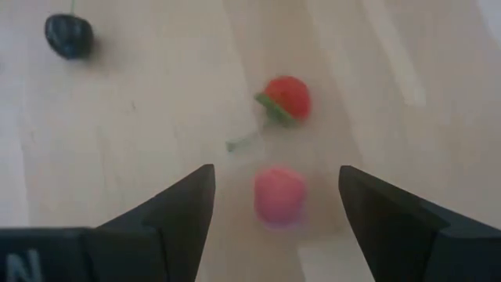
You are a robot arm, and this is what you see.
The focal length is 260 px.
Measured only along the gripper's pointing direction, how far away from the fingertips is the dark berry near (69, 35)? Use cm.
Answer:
Moving straight along its axis, the tool tip reaches the level of the dark berry near (69, 35) after 6.4 cm.
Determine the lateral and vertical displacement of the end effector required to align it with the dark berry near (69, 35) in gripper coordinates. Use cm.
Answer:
Aligning the claw with the dark berry near (69, 35) in the tool frame takes 11.6 cm to the left and 6.2 cm up.
